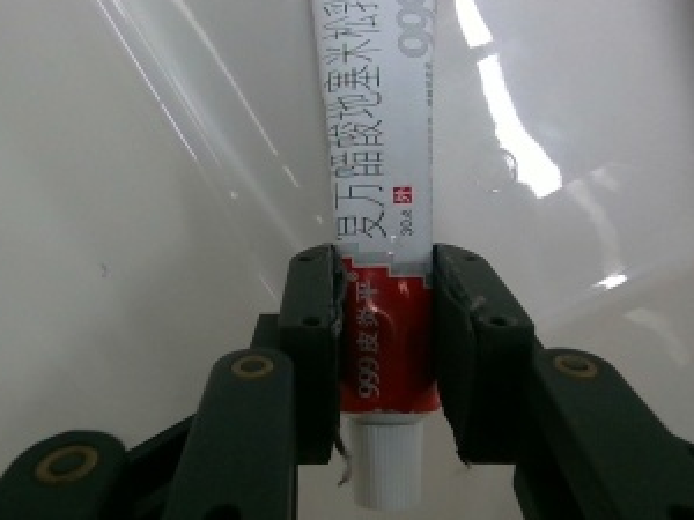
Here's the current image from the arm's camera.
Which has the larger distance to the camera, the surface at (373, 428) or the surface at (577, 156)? The surface at (577, 156).
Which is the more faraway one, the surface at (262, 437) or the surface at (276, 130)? The surface at (276, 130).
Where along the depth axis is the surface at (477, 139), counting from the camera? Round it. 14 centimetres.
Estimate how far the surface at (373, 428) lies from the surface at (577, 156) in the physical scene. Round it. 9 centimetres.
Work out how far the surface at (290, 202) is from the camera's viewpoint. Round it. 15 centimetres.
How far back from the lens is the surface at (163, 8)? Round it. 13 centimetres.
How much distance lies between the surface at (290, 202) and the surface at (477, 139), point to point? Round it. 6 centimetres.
